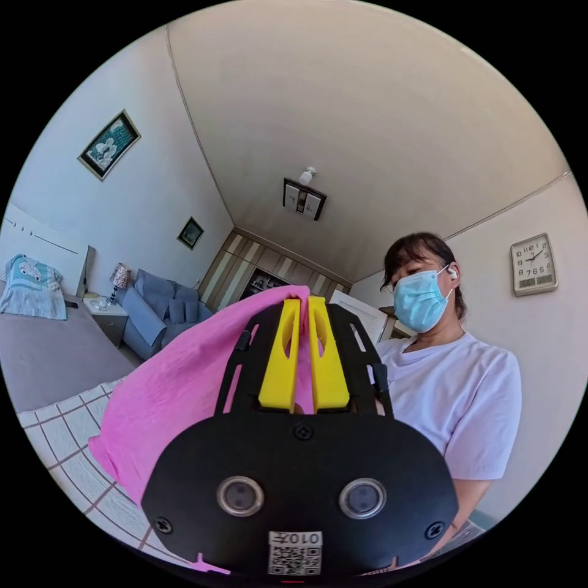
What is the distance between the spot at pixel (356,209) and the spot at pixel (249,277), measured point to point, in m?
roughly 3.648 m

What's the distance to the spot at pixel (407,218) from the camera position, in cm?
roughly 203.6 cm

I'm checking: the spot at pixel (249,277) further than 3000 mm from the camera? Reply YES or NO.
YES

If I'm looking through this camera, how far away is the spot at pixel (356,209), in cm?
roughly 243.4 cm

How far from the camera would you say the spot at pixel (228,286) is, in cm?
roughly 484.3 cm

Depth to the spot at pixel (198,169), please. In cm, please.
roughly 233.9 cm

